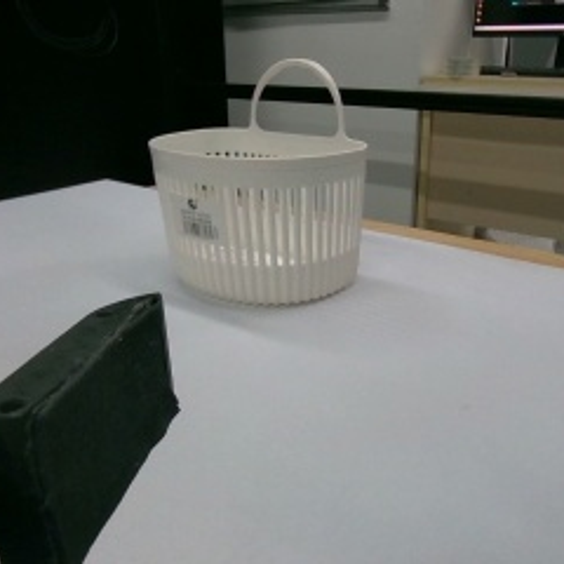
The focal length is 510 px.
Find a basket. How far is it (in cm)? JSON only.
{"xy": [259, 189], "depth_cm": 31.0}
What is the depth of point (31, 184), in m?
1.089
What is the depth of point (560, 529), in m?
0.184
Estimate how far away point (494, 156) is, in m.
1.433
